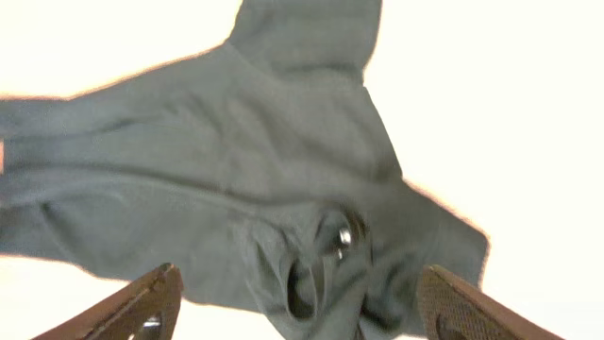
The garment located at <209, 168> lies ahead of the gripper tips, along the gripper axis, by 251 mm.
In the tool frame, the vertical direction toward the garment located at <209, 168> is down.
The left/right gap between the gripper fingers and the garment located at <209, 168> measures 106 mm left.
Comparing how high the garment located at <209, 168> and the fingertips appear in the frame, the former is higher.
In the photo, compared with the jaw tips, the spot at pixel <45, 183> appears higher.
